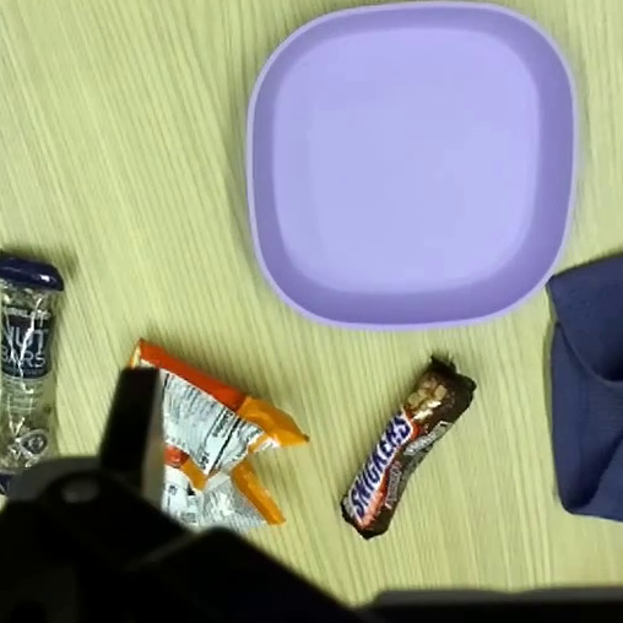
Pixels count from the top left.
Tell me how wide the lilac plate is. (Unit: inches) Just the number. 7.3
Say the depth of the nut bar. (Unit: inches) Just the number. 21.9
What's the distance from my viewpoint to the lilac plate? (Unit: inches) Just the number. 20.9
